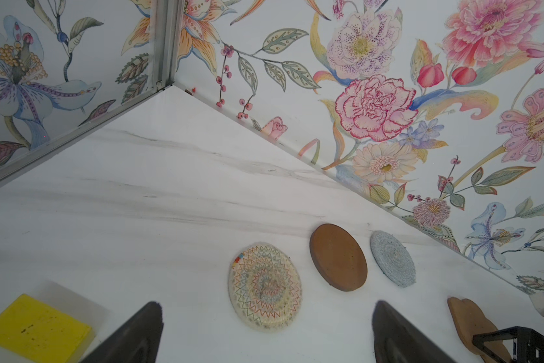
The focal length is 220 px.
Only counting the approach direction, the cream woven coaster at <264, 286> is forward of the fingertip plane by 5.5 inches.
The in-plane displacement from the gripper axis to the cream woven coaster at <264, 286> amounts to 0.2 inches left and 5.7 inches down.
